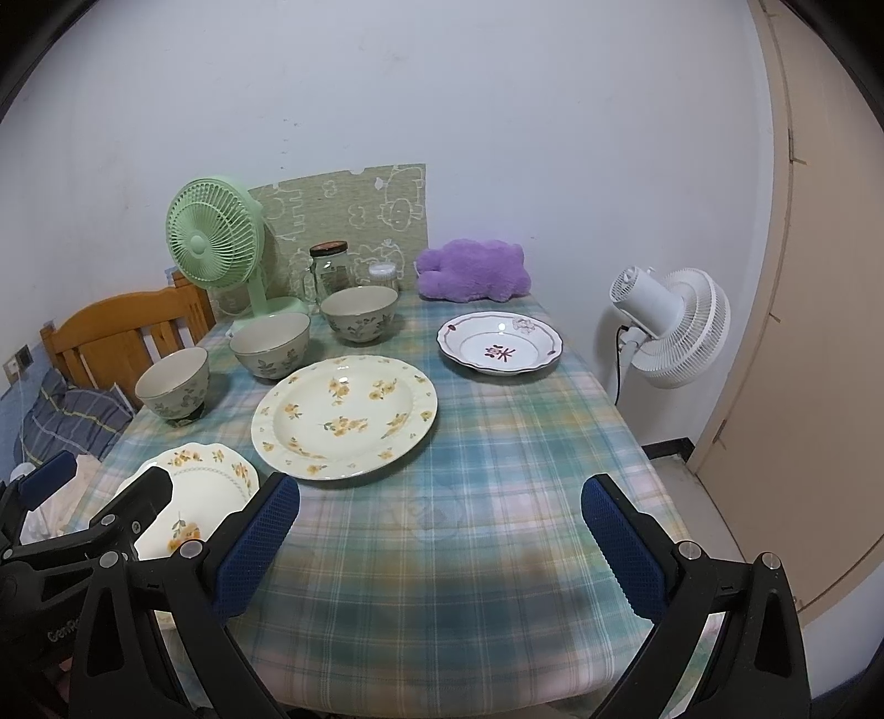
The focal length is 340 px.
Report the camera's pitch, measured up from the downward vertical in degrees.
around 59 deg
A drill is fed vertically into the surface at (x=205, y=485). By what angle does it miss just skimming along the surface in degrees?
around 72 deg
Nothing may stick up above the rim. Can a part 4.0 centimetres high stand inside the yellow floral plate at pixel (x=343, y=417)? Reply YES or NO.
NO
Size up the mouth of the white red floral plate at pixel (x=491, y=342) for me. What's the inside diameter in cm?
around 15.9 centimetres
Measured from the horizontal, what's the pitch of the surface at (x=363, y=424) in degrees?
around 4 deg
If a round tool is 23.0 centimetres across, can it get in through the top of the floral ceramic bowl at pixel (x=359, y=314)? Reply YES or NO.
NO
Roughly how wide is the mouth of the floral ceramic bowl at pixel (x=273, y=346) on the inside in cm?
around 11.6 centimetres
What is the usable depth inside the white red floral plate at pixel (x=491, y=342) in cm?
around 2.7 centimetres
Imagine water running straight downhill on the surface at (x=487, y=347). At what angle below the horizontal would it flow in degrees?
around 5 deg
